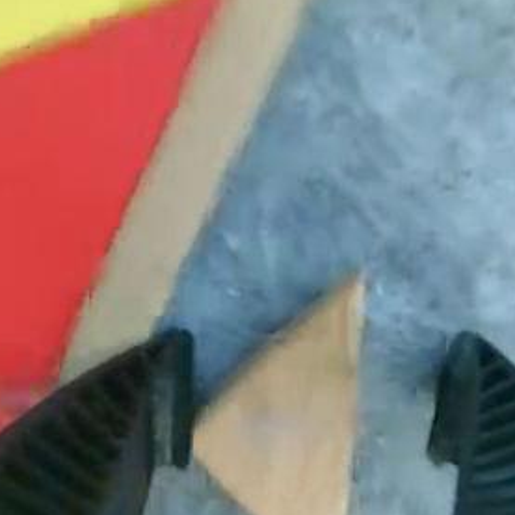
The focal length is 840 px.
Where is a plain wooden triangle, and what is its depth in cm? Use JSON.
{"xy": [285, 460], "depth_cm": 11.6}
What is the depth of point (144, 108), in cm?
10.5
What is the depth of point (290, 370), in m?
0.114
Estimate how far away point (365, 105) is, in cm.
11.5
